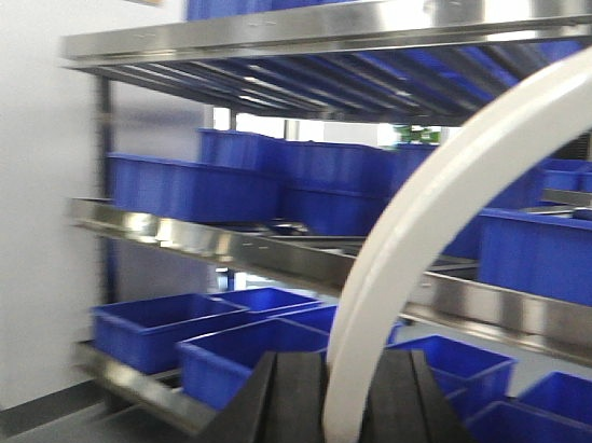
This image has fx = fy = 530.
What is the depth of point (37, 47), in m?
2.064
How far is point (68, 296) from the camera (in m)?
2.205
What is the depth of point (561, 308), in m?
0.933
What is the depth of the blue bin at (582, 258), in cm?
92.3
